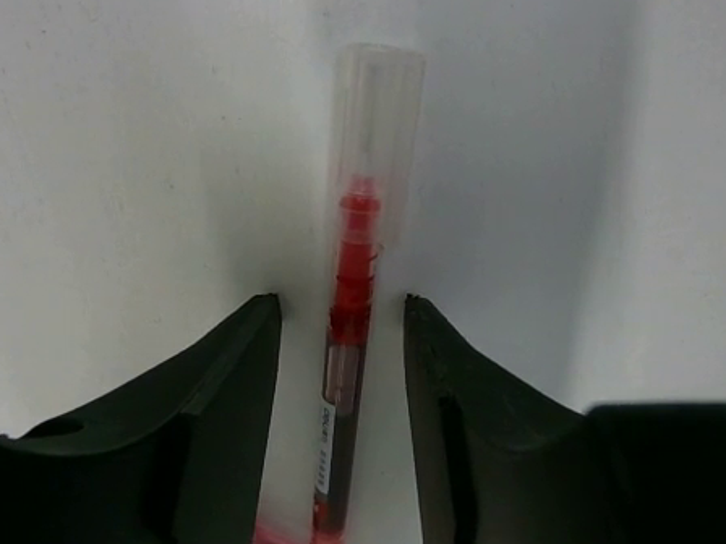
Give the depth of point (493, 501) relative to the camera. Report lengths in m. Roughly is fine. 0.05 m
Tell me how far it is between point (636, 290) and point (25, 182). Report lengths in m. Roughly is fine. 0.14 m
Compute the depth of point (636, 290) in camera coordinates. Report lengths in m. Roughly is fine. 0.15 m
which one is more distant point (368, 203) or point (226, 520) Point (368, 203)
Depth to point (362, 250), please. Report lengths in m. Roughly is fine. 0.14 m
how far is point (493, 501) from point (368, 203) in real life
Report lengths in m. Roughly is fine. 0.09 m
